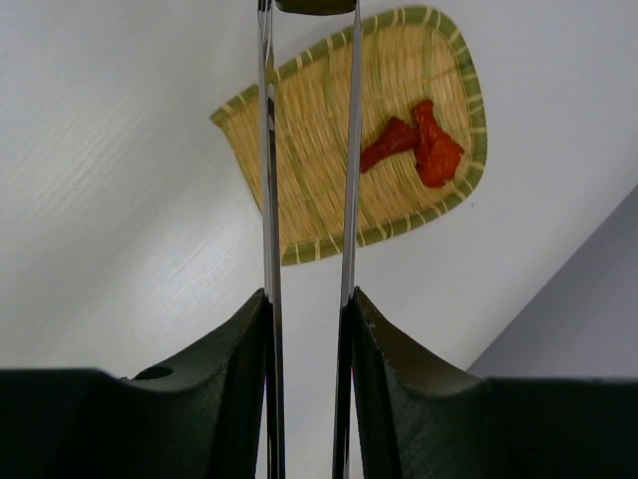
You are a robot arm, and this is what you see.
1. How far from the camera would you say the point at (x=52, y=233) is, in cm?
28.4
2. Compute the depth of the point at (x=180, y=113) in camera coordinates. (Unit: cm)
28.9
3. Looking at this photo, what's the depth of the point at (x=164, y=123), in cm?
28.7
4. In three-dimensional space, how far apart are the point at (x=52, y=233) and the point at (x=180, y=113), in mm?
129
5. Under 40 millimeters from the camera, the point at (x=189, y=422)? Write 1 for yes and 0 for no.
0
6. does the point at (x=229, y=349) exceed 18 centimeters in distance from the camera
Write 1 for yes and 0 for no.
0
